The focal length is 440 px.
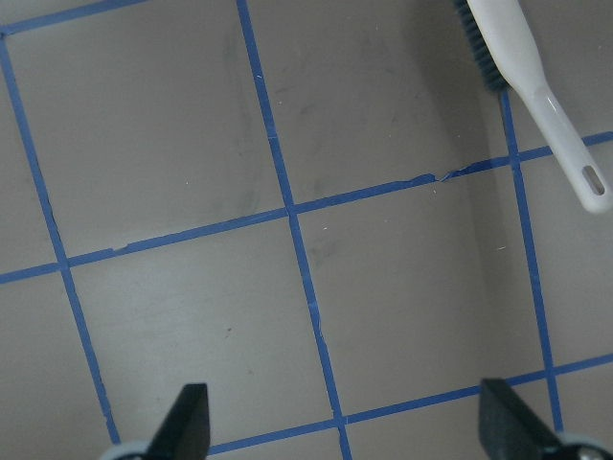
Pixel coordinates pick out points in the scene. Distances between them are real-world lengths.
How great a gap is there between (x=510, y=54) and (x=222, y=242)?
330 mm

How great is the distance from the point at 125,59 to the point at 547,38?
0.427 metres

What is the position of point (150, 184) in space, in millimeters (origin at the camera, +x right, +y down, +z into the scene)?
(-167, -44, 458)

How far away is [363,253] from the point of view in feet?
1.547

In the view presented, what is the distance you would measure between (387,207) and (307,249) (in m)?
0.095

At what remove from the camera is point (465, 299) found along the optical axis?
0.480m

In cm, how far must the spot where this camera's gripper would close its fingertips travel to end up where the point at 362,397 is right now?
35.8

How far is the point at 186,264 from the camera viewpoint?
18.45 inches

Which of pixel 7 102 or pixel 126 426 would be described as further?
pixel 126 426

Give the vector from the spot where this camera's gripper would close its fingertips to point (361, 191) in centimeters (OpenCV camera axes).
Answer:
(4.1, -9.8, 30.4)

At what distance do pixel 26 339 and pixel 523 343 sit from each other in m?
0.541

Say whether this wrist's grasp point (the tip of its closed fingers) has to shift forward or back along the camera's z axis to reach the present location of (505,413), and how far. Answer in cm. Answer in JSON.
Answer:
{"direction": "back", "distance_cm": 3.4}

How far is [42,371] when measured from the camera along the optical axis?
0.479 metres

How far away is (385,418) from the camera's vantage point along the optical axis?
19.45 inches

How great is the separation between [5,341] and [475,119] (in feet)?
1.813

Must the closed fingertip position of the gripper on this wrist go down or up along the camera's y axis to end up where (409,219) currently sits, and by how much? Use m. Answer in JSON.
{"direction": "up", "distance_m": 0.068}

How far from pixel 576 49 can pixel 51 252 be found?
583 millimetres

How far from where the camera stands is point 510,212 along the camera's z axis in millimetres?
469

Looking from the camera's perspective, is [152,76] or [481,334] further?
[481,334]

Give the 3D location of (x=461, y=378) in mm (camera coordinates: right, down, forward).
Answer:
(165, 167, 490)

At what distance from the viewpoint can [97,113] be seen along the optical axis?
448 mm

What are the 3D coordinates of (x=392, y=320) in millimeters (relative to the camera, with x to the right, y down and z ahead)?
(87, 102, 481)

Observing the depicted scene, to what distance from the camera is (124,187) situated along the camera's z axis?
0.458 metres

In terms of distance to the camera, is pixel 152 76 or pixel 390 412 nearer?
pixel 152 76

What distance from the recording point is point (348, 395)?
1.607 feet
